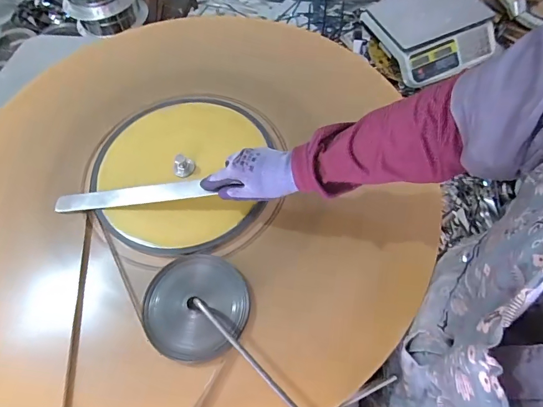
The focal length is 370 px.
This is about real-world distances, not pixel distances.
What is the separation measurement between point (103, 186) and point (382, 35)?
101.7 centimetres

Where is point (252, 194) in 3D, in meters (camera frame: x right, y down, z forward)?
(-0.027, -0.013, 0.511)

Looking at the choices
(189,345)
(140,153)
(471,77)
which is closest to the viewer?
(471,77)

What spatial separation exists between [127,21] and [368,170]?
147.6 cm

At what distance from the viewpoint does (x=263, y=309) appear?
1.745ft

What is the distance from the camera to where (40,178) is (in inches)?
27.34

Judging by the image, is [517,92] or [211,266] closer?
[517,92]

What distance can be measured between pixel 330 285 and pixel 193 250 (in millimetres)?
209

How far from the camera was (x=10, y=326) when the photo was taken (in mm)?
602

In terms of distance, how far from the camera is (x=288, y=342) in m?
0.52

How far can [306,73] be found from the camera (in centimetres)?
79.1

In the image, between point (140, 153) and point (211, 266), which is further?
point (140, 153)

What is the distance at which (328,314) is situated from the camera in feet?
1.76

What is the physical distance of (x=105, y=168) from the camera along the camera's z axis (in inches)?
24.15

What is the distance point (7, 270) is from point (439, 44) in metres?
1.26

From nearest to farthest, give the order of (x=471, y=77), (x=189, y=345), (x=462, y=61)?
(x=471, y=77)
(x=189, y=345)
(x=462, y=61)

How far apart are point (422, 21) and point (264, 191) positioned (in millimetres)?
987

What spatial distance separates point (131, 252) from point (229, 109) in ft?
1.01

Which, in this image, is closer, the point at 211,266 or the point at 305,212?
the point at 211,266

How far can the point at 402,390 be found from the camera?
1.653 ft

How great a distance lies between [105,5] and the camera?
4.668 ft

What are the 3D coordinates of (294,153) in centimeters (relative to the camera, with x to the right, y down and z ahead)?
(3.0, -6.6, 48.3)

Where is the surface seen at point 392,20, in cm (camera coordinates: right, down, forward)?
(38.7, -58.7, 118.9)
